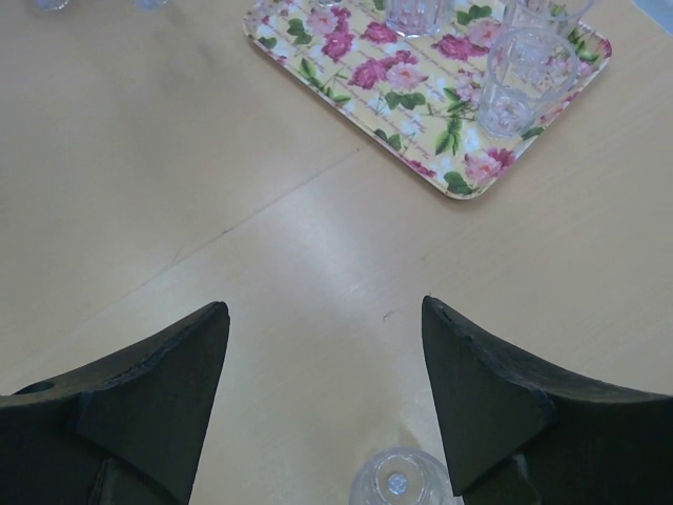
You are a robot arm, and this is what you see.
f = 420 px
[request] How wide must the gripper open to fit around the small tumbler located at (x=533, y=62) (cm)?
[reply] about 6.8 cm
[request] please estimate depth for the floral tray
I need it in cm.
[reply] about 38.4 cm
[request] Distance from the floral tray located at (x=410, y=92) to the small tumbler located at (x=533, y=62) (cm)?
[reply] about 11.4 cm
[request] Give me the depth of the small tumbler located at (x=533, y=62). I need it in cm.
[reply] about 37.5 cm
